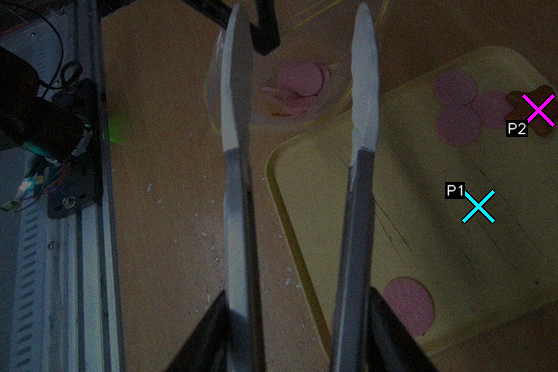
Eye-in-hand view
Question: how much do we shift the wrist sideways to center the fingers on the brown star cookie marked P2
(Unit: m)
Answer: 0.238 metres right

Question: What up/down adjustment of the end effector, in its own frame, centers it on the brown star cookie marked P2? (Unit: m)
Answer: 0.012 metres up

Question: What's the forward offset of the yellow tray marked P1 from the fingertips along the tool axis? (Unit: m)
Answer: ~0.139 metres

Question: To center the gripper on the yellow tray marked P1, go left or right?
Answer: Right

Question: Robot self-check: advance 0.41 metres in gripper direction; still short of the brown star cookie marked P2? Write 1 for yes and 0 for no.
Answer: 0

